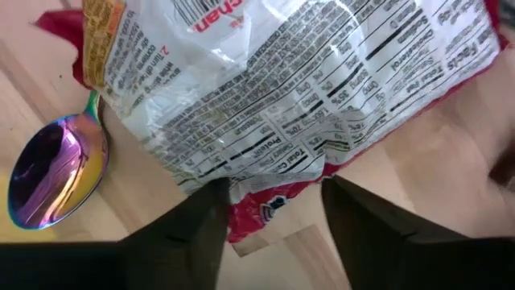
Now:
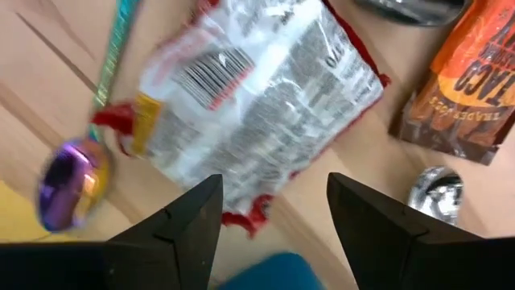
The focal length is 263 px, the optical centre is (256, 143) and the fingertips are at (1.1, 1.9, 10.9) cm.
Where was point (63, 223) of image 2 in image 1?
[38, 219]
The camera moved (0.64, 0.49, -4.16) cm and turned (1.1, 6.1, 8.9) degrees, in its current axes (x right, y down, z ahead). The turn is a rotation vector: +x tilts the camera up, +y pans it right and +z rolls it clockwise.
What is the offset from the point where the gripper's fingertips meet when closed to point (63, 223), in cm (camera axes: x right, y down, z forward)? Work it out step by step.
In image 1: (38, 219)
Lens distortion: small
With the camera's turn undone = (38, 219) rotated by (-1.1, -6.1, -8.9) degrees = (1, 271)
Parallax in x = 1 - 63 = -62 px
Pixels from centre = 1 - 256 = -255 px
Depth = (focal length × move right - pixels from centre × move ahead) / parallax = (263 × 0.64 - (-255) × (-4.16)) / (-62) = (168.32 - 1060.8) / (-62) = -892.48 / (-62) = 14.4 cm
Right of the camera = (x - centre x) × depth / focal length = (63 - 256) × 14.4 / 263 = -10.6 cm
Down from the camera = (y - centre y) × depth / focal length = (223 - 143) × 14.4 / 263 = 4.4 cm
Offset = (right, down, depth) - fingertips = (-10.6, 4.4, 14.4) - (1.1, 1.9, 10.9) = (-11.7, 2.5, 3.5) cm
Between the fingers? no
